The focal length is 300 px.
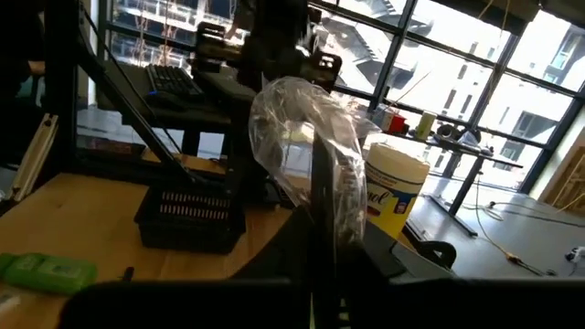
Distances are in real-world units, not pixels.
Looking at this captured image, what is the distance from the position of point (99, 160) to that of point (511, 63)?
15.183 ft

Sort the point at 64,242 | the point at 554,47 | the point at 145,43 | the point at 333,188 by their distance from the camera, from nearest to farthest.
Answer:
the point at 333,188
the point at 64,242
the point at 145,43
the point at 554,47

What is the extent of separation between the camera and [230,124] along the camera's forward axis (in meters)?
0.927

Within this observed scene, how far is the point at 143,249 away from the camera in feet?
1.387

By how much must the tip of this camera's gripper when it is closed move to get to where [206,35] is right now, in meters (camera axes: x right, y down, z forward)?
(-0.118, -0.170, 0.235)

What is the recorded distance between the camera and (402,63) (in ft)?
11.461

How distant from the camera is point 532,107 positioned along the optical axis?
402.8 cm

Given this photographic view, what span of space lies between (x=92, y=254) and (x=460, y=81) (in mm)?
4176

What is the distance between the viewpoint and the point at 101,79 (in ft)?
1.612

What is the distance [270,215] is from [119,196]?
27.8cm

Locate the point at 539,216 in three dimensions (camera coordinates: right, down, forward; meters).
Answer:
(3.186, 0.677, 3.856)

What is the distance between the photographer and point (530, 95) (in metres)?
3.960

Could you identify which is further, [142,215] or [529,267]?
[529,267]

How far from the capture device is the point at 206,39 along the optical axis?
0.345 metres

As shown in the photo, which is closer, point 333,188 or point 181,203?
point 333,188

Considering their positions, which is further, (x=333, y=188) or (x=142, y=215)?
(x=142, y=215)

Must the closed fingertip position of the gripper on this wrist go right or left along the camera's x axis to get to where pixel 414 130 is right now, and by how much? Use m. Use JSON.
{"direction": "right", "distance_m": 0.928}

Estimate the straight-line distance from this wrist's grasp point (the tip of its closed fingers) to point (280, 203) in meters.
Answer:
0.535

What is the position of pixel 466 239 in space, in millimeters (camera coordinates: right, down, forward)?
(1529, 681, 2661)

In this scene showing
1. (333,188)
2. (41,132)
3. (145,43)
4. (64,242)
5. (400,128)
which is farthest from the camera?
(145,43)

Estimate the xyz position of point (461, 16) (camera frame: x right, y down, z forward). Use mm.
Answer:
(1894, -1717, 3400)

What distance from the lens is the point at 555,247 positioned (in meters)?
3.024

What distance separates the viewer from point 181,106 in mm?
849

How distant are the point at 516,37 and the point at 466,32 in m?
0.700

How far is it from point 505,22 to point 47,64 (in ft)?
14.571

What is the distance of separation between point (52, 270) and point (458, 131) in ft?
9.789

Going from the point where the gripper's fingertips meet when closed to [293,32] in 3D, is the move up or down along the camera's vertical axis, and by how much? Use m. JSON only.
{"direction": "up", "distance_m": 0.184}
